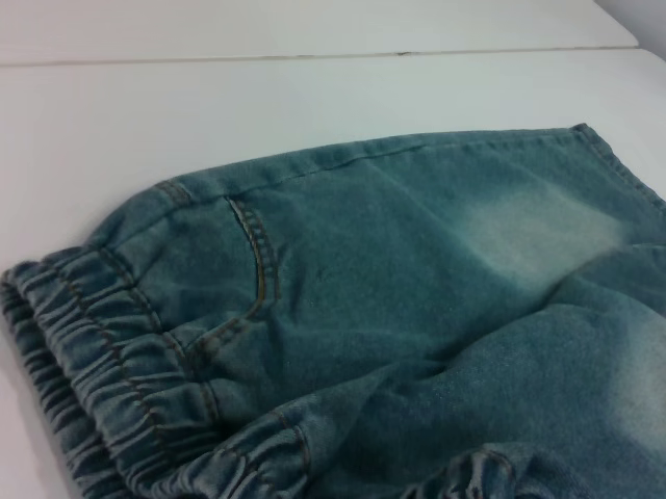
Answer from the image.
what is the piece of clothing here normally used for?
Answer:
wearing on the legs
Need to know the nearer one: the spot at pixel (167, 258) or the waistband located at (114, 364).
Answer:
the waistband located at (114, 364)
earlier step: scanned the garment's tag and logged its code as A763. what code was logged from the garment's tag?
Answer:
the logged code was A763.
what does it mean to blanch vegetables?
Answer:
boil briefly, then chill in ice water
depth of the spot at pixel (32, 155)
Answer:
Approximately 304 mm.
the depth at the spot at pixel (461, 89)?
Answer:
Its depth is about 530 mm.
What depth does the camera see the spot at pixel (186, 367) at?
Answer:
That's 238 mm.
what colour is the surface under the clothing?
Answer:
the surface is white.
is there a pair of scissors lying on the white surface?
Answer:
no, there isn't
